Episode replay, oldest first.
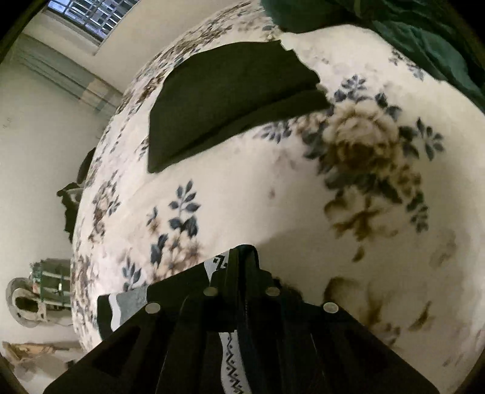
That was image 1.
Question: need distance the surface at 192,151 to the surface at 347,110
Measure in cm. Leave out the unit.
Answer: 23.8

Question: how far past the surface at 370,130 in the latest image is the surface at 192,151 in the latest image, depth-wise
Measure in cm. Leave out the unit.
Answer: 12.2

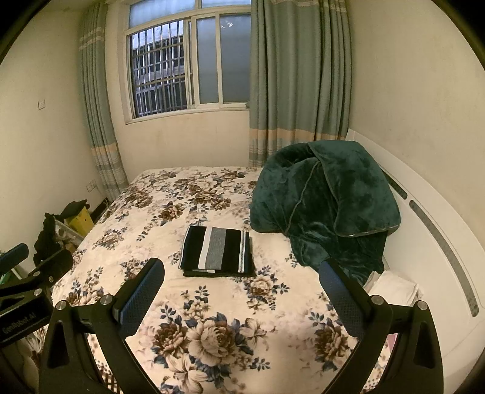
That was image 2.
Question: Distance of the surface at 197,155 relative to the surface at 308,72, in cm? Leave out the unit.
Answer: 125.6

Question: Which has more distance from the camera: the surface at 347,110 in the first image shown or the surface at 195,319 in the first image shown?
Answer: surface at 347,110 in the first image shown

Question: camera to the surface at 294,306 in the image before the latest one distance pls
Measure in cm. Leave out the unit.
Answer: 7.1

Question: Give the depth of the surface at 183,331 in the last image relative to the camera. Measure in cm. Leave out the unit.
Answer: 52.8

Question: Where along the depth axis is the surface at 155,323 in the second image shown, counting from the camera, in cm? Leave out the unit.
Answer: 53.7

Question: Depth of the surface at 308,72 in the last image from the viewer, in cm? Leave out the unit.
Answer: 112.8

